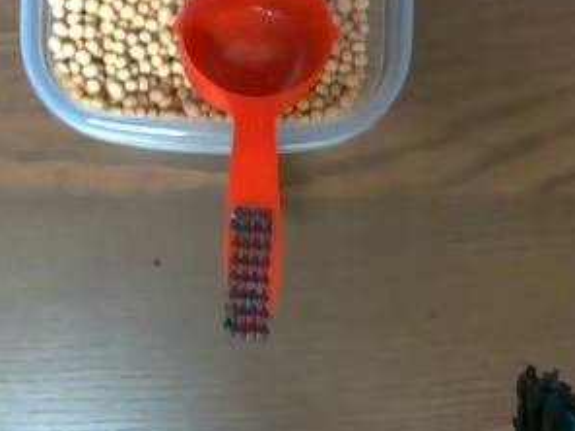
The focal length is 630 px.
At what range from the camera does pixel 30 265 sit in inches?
12.12

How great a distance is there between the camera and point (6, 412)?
30.3 cm

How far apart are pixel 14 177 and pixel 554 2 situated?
29.7cm

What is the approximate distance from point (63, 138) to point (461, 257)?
0.706 feet

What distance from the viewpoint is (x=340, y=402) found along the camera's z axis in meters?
0.332

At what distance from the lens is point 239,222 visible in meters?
0.245

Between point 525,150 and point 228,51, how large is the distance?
0.172 m

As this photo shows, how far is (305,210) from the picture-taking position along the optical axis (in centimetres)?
33.3

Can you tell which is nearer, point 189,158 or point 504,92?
point 189,158

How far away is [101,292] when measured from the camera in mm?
314

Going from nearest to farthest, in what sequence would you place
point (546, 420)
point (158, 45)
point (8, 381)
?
point (546, 420), point (158, 45), point (8, 381)

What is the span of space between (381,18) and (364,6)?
0.043 feet

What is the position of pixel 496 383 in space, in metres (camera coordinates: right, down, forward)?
(0.105, 0.087, 0.346)

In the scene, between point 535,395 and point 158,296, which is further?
point 158,296

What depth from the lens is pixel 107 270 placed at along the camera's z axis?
12.39 inches

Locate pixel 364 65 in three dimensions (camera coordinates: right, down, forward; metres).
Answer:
(0.032, -0.065, 0.286)

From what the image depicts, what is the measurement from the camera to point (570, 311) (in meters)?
0.354

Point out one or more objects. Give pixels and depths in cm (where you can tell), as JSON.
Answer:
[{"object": "clear tub", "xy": [397, 0]}, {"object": "red scoop", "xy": [253, 59], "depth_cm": 27.5}]
